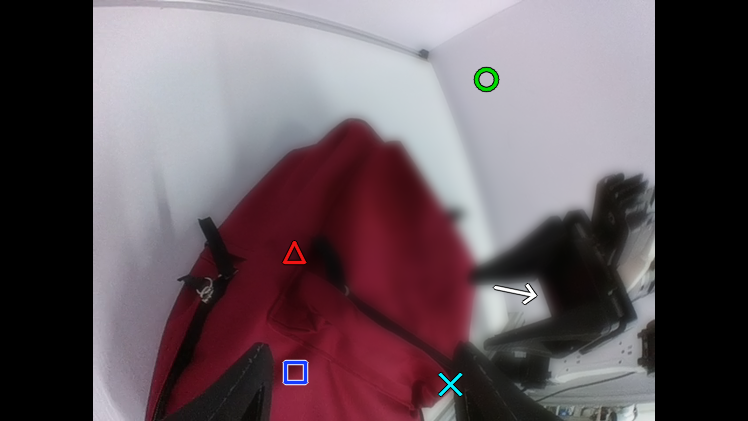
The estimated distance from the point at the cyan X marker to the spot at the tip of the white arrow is 562 mm.
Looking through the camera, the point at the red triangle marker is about 193 mm away.
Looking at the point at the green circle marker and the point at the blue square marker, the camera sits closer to the point at the blue square marker.
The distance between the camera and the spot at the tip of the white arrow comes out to 664 mm.
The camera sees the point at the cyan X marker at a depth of 235 mm.
